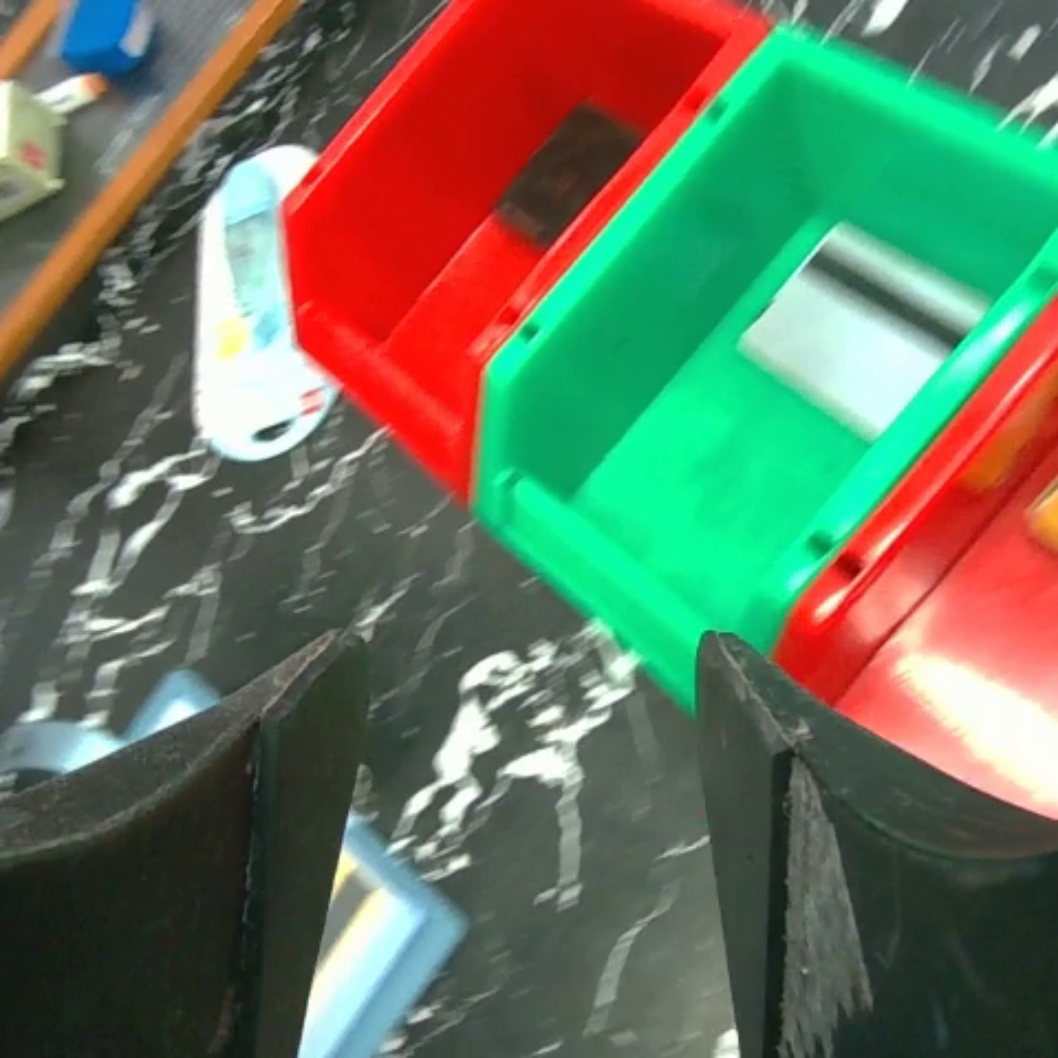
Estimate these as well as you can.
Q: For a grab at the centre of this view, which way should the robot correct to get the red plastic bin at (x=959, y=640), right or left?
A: right
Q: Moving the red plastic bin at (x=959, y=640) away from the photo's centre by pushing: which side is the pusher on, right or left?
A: left
